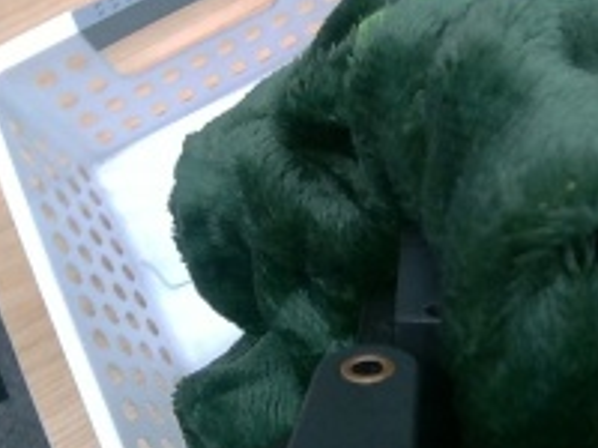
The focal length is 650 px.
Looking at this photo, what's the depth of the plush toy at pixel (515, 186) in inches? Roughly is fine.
About 3 inches
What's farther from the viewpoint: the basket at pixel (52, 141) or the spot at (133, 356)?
The basket at pixel (52, 141)
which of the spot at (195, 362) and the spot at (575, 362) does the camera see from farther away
The spot at (195, 362)
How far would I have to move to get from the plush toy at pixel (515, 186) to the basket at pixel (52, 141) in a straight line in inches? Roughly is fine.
About 11 inches
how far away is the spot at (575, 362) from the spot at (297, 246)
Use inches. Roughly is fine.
About 2 inches
